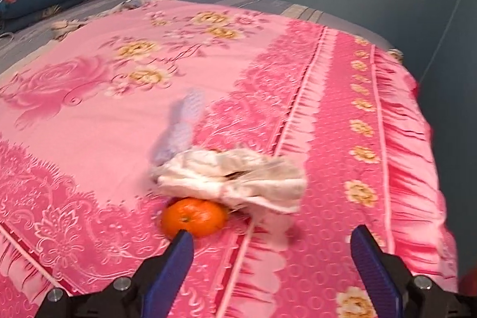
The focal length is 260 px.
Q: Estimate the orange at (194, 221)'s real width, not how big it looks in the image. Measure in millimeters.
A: 39 millimeters
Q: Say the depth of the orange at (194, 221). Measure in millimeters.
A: 235 millimeters
